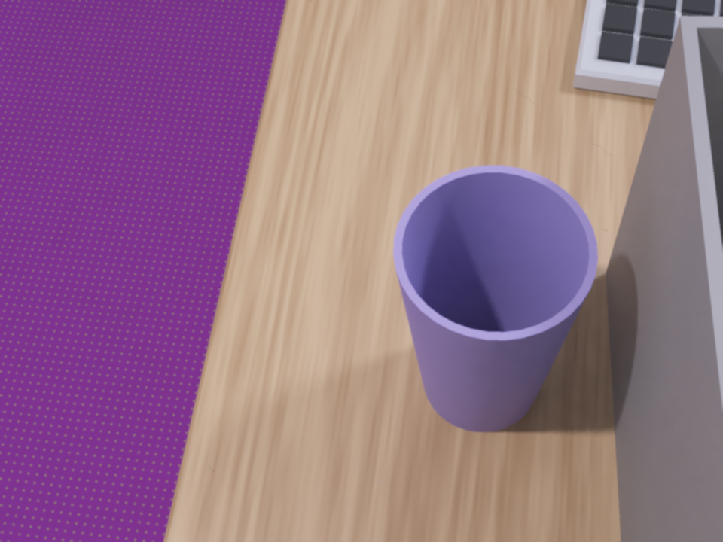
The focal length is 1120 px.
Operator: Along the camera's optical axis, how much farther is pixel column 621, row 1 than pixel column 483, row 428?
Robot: 3.9 inches
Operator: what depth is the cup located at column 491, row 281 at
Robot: 18.4 inches
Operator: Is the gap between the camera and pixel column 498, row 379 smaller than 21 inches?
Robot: Yes
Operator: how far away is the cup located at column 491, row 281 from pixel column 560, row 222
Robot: 2.4 inches
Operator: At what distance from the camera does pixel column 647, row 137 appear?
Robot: 16.5 inches
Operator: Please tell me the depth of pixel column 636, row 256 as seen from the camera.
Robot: 17.1 inches
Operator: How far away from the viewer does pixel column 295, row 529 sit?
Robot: 18.2 inches
